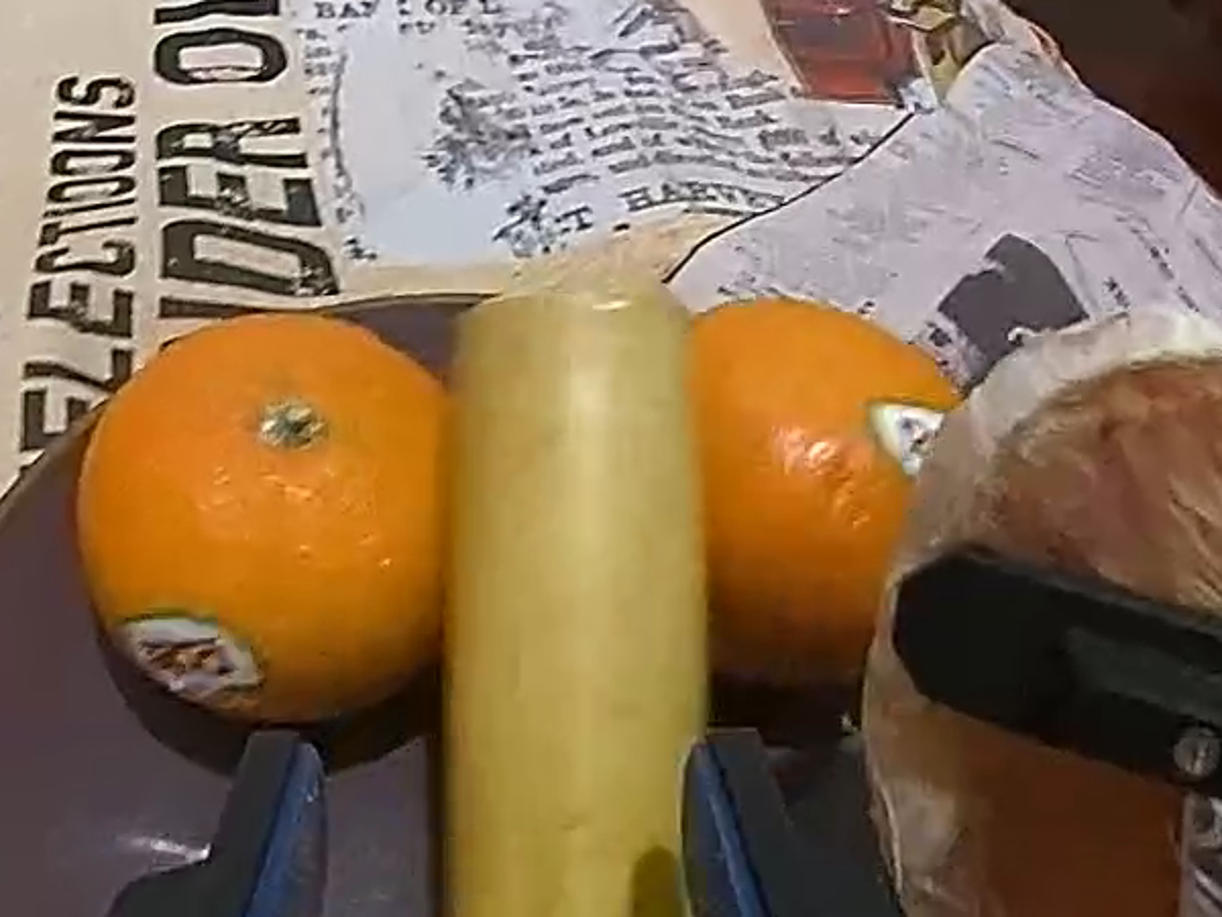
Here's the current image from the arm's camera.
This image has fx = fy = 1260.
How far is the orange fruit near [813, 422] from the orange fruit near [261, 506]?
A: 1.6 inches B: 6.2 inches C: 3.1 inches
C
